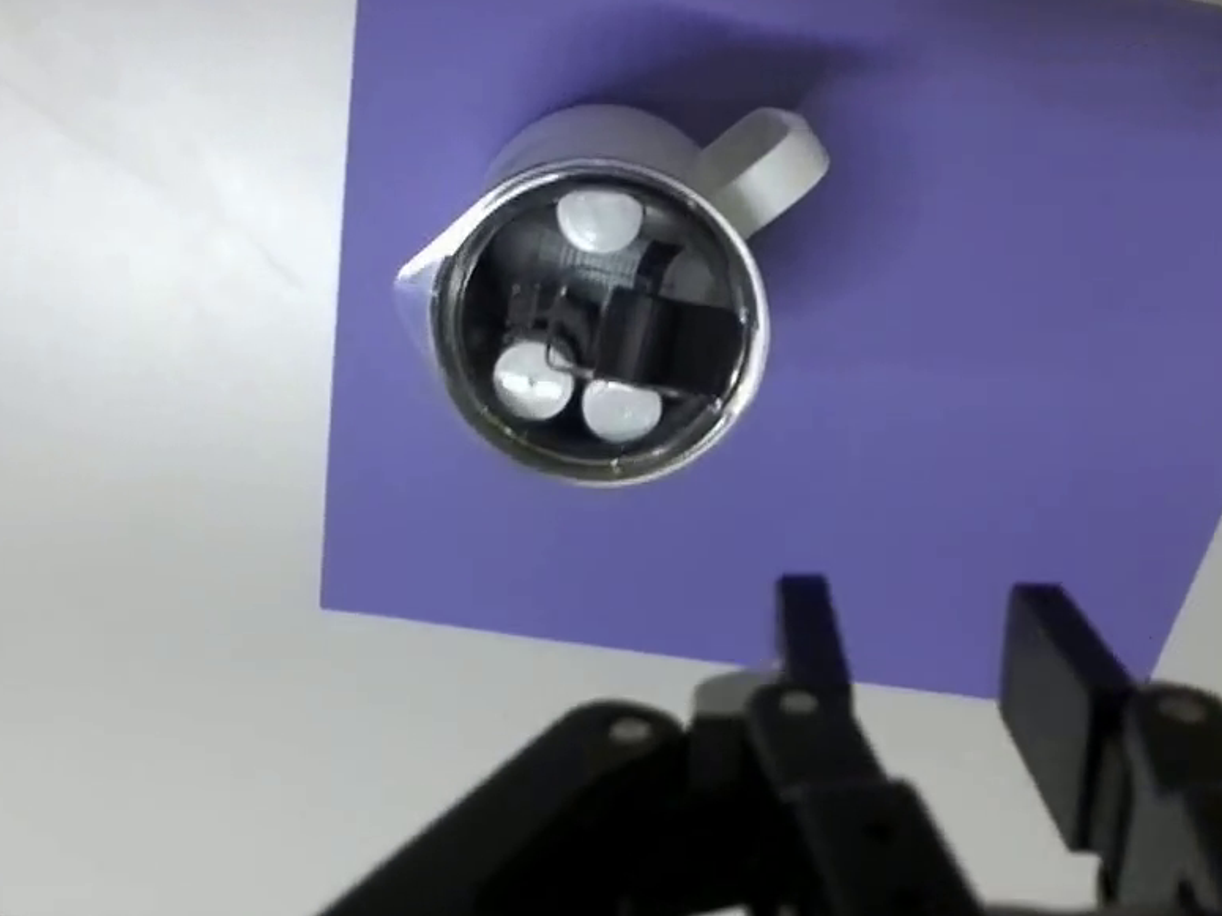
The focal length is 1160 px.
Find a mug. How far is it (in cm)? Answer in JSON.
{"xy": [579, 297], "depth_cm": 30.5}
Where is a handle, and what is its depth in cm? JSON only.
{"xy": [762, 163], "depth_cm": 29.1}
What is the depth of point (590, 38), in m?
0.35
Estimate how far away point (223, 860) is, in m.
0.48
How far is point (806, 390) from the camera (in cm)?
40.5
